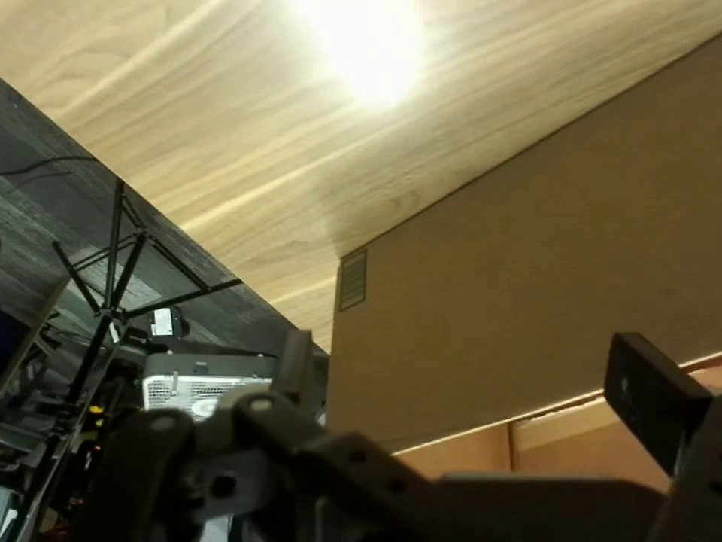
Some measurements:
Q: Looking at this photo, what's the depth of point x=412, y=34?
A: Its depth is about 459 millimetres.
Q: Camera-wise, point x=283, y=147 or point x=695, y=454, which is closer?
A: Closer: point x=695, y=454
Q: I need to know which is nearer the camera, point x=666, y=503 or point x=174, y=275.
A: Point x=666, y=503, it seems.
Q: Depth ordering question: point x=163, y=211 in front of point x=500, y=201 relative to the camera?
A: no
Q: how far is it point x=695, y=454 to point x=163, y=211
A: Close to 611 millimetres.
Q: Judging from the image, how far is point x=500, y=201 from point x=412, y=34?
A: About 165 millimetres apart.
